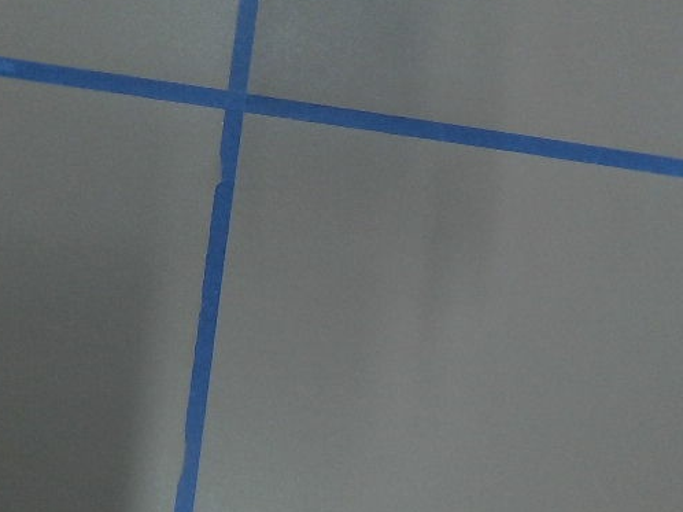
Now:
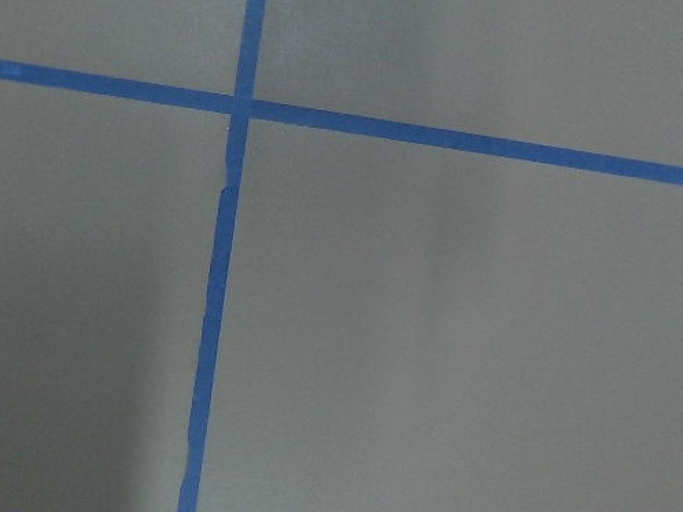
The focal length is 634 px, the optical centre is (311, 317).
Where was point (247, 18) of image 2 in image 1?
[241, 12]
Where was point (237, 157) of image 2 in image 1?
[232, 152]
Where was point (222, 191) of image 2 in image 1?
[217, 186]
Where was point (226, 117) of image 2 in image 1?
[221, 111]
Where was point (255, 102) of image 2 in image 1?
[249, 96]
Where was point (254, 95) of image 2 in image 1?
[248, 89]
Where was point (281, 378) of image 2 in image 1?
[278, 374]
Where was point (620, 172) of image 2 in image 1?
[618, 164]
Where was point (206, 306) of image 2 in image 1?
[202, 303]
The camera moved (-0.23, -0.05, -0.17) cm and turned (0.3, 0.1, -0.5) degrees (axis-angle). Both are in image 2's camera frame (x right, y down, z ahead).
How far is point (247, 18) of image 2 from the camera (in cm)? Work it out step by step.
In image 1: (241, 12)
Lens distortion: small
Without the rotation = (241, 12) rotated by (-0.3, -0.1, 0.5) degrees = (243, 15)
Disparity in x = 243 - 247 = -4 px, too small to triangulate
Depth by eye ~ 34.1 cm
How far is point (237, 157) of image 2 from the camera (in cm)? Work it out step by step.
In image 1: (232, 152)
Lens distortion: small
Without the rotation = (232, 152) rotated by (-0.3, -0.1, 0.5) degrees = (232, 155)
Disparity in x = 232 - 237 = -5 px, too small to triangulate
Depth by eye ~ 34.2 cm
